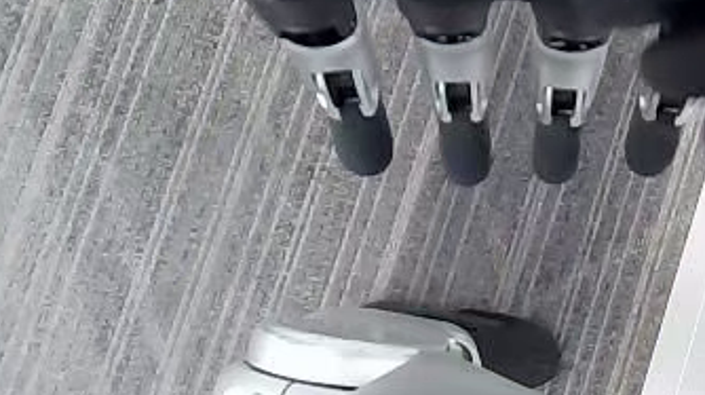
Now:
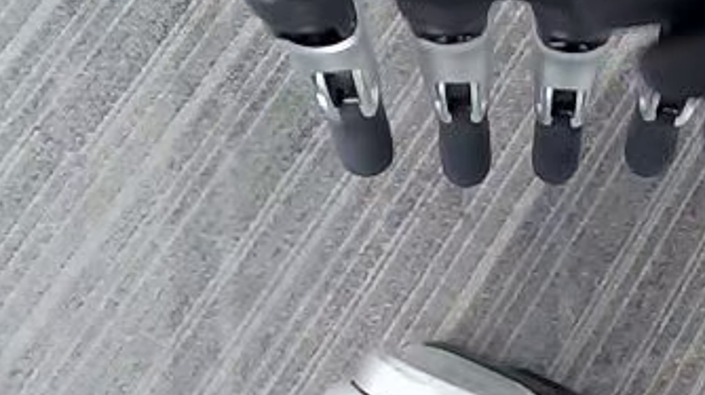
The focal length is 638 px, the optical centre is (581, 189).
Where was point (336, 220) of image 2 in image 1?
[237, 207]
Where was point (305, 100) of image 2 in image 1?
[171, 93]
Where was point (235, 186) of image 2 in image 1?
[124, 197]
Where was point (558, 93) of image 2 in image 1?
on the gripper
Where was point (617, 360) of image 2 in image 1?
[562, 275]
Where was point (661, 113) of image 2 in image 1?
on the gripper
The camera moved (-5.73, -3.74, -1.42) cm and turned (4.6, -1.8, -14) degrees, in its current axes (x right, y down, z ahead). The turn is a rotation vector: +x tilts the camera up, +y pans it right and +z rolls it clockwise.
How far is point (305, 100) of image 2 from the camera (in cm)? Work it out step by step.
Same point in image 1: (171, 93)
Lens distortion: small
With the camera's turn undone = (171, 93) rotated by (-4.6, 1.8, 14) degrees = (232, 55)
Parallax in x = 232 - 305 = -73 px
Pixels from centre = 232 - 581 = -349 px
Depth = (focal length * move right - pixels from centre * move ahead) / parallax = (638 * (-5.73) - (-349) * (-1.42)) / (-73) = (-3655.74 - 495.58) / (-73) = -4151.32 / (-73) = 56.9 cm
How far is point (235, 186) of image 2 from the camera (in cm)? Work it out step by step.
Same point in image 1: (124, 197)
Lens distortion: small
With the camera's turn undone = (124, 197) rotated by (-4.6, 1.8, 14) degrees = (160, 141)
Parallax in x = 160 - 235 = -75 px
Pixels from centre = 160 - 581 = -421 px
Depth = (focal length * move right - pixels from centre * move ahead) / parallax = (638 * (-5.73) - (-421) * (-1.42)) / (-75) = (-3655.74 - 597.82) / (-75) = -4253.56 / (-75) = 56.7 cm
